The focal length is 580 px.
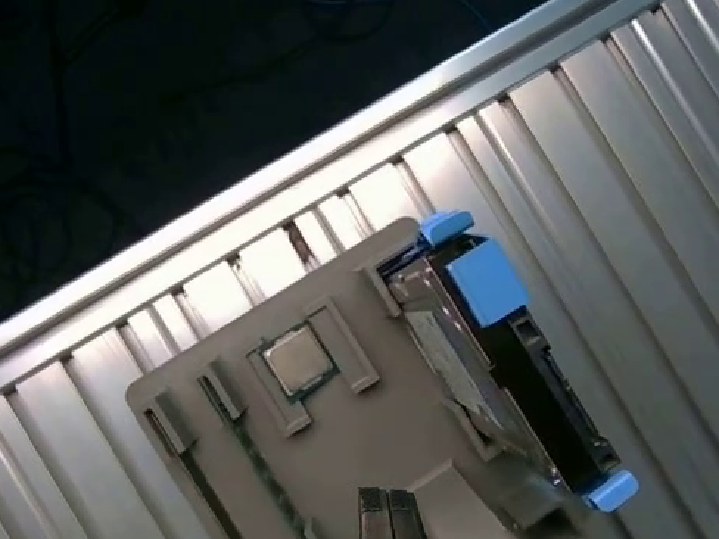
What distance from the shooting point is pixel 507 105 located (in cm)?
38.0

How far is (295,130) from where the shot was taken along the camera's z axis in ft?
3.89

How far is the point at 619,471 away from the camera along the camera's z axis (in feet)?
0.66

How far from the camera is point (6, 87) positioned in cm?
116.5

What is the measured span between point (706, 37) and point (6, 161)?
1219 mm

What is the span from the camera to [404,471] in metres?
0.35

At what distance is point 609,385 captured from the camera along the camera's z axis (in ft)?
1.21

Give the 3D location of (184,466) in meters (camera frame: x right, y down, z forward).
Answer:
(-0.101, 0.114, 0.330)

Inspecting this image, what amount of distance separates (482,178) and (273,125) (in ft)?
2.88

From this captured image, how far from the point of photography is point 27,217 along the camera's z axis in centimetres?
115.5

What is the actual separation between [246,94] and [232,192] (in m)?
0.89

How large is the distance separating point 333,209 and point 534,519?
212 mm

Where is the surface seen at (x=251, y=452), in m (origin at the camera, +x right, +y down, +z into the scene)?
(-0.062, 0.105, 0.329)

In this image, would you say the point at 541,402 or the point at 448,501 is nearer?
the point at 541,402

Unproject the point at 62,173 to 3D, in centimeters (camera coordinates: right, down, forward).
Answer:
(-59.7, -19.4, 115.9)

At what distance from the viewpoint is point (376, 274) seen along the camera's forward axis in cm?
32.0

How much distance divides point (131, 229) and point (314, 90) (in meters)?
0.46

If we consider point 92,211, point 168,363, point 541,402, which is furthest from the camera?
point 92,211

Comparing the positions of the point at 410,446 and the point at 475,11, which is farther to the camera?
the point at 475,11

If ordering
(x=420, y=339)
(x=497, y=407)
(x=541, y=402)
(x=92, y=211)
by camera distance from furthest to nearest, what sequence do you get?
1. (x=92, y=211)
2. (x=420, y=339)
3. (x=497, y=407)
4. (x=541, y=402)

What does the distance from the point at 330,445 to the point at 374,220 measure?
14.1 cm

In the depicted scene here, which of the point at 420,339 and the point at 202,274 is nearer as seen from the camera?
the point at 420,339

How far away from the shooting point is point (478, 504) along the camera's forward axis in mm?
275
